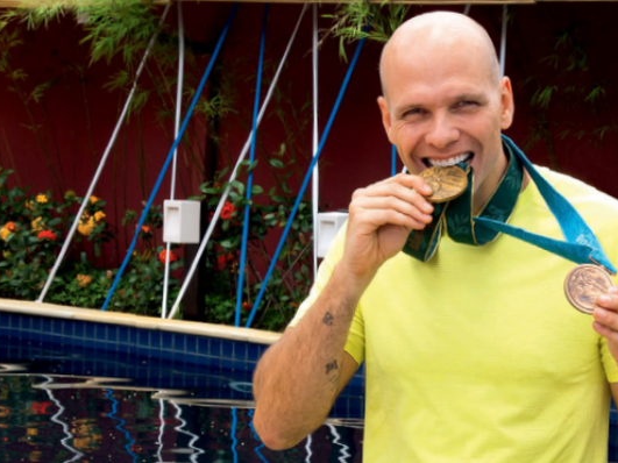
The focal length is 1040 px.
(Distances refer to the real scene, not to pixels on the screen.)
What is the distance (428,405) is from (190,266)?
5.01 m

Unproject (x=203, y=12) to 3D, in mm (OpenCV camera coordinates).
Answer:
(-737, -1527, 7211)

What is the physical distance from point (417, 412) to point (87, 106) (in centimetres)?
707

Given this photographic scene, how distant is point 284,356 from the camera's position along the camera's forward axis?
1680 millimetres

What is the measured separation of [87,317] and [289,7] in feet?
8.31

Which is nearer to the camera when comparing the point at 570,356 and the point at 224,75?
the point at 570,356

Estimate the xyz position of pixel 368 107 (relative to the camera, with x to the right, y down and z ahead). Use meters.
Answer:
(0.40, -0.84, 7.07)

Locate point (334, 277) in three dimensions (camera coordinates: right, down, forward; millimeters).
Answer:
(39, 70, 1582)

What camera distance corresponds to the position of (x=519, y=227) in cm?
155

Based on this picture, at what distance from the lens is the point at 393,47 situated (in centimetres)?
158

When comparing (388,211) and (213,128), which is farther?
(213,128)

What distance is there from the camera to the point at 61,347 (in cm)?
641

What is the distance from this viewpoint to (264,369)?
1733mm

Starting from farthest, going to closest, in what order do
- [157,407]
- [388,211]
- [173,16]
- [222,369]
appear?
[173,16] > [222,369] > [157,407] > [388,211]

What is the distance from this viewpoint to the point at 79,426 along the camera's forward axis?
4.36 m

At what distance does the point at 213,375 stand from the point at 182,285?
1.23m

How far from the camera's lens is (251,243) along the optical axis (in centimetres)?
677

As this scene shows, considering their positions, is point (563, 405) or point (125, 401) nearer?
point (563, 405)

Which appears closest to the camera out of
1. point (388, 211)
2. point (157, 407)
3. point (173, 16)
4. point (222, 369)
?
point (388, 211)

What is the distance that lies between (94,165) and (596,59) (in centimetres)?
401

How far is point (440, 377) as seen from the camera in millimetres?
1573

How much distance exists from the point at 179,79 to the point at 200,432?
2.75m

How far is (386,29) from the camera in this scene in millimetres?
5833
